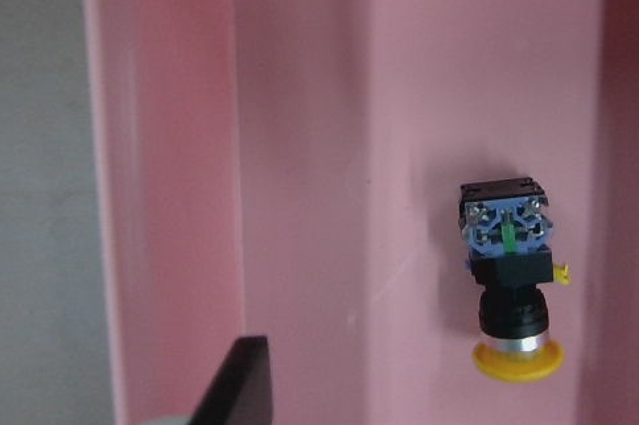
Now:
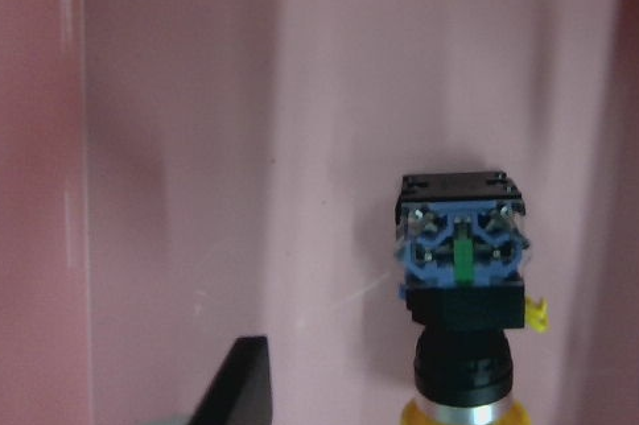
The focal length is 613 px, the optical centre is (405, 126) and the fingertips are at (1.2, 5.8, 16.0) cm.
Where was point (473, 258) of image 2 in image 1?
[515, 236]
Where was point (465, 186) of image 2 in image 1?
[505, 189]
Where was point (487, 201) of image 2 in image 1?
[522, 197]
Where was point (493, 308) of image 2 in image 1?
[531, 269]
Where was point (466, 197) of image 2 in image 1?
[507, 195]
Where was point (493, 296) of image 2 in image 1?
[530, 261]
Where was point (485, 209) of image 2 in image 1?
[521, 202]
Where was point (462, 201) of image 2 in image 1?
[505, 198]
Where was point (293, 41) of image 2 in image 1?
[379, 98]
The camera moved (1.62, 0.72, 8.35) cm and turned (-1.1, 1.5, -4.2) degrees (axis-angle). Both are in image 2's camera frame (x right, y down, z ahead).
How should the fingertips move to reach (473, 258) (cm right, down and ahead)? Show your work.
Same point in image 1: (515, 236)
Lens distortion: small
With the camera's turn undone = (515, 236) rotated by (1.1, -1.5, 4.2) degrees = (490, 231)
Disparity in y = 231 - 258 = -27 px
Pixels from centre = 231 - 126 = 105 px
Depth = (focal length × move down - pixels from centre × move ahead) / disparity = (613 × 0.72 - 105 × 8.35) / (-27) = (441.36 - 876.75) / (-27) = -435.39 / (-27) = 16.1 cm
Right of the camera = (x - centre x) × depth / focal length = (473 - 405) × 16.1 / 613 = 1.8 cm
Down from the camera = (y - centre y) × depth / focal length = (258 - 126) × 16.1 / 613 = 3.5 cm
From the fingertips = (right, down, depth) - fingertips = (1.8, 3.5, 16.1) - (1.2, 5.8, 16.0) = (0.6, -2.3, 0.1) cm
Between the fingers? no
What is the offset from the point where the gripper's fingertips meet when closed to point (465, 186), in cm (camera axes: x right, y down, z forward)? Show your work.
Same point in image 1: (505, 189)
Lens distortion: small
With the camera's turn undone = (505, 189) rotated by (1.1, -1.5, 4.2) degrees = (484, 183)
Disparity in x = 484 - 465 = 19 px
Pixels from centre = 484 - 405 = 79 px
Depth = (focal length × move right - pixels from centre × move ahead) / disparity = (613 × 1.62 - 79 × 8.35) / 19 = (993.06 - 659.65) / 19 = 333.41 / 19 = 17.5 cm
Right of the camera = (x - centre x) × depth / focal length = (465 - 405) × 17.5 / 613 = 1.7 cm
Down from the camera = (y - centre y) × depth / focal length = (186 - 126) × 17.5 / 613 = 1.7 cm
From the fingertips = (right, down, depth) - fingertips = (1.7, 1.7, 17.5) - (1.2, 5.8, 16.0) = (0.5, -4.1, 1.5) cm
Between the fingers? no
